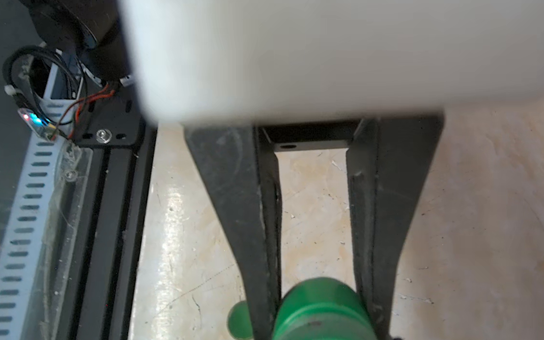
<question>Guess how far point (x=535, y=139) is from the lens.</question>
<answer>36.3 centimeters</answer>
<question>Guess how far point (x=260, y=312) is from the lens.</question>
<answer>10.2 centimeters</answer>
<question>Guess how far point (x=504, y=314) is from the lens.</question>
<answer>30.4 centimeters</answer>
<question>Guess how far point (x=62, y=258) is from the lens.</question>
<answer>34.7 centimeters</answer>
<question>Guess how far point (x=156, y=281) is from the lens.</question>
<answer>33.7 centimeters</answer>
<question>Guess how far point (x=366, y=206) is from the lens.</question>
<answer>9.2 centimeters</answer>
